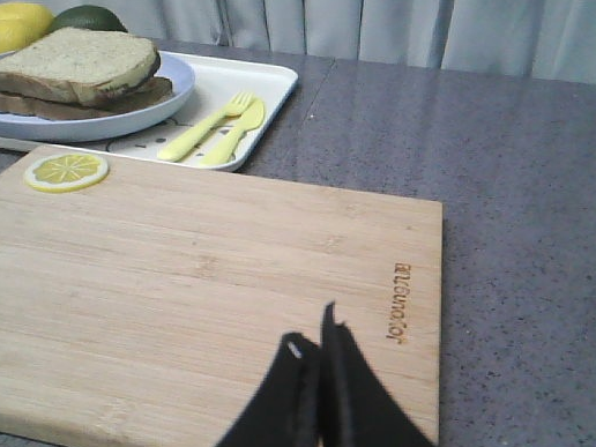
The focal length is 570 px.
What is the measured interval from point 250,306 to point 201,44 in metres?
0.556

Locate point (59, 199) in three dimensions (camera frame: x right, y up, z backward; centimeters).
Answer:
(-16.9, 1.7, -40.8)

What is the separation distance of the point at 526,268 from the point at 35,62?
0.449 meters

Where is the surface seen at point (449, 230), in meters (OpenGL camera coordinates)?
(0.114, -0.005, -0.425)

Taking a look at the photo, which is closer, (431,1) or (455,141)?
(455,141)

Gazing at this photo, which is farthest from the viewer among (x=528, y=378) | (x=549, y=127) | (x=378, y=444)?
(x=549, y=127)

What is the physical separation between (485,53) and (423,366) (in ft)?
1.770

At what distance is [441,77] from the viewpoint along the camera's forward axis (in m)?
0.708

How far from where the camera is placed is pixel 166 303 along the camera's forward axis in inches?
12.74

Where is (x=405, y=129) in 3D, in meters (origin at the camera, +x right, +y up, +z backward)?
(0.109, 0.095, -0.573)

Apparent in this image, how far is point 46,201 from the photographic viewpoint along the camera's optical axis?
406 millimetres

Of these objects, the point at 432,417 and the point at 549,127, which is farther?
the point at 549,127

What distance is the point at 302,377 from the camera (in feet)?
0.304

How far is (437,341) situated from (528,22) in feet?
1.736

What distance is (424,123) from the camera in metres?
0.589

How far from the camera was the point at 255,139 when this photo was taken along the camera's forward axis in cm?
51.4

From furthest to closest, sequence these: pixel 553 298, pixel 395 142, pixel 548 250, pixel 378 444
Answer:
1. pixel 395 142
2. pixel 548 250
3. pixel 553 298
4. pixel 378 444

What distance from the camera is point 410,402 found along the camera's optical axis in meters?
0.272

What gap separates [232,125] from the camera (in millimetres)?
554

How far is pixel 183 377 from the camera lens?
11.05 inches

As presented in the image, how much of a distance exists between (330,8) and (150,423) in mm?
595

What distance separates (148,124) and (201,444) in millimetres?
341
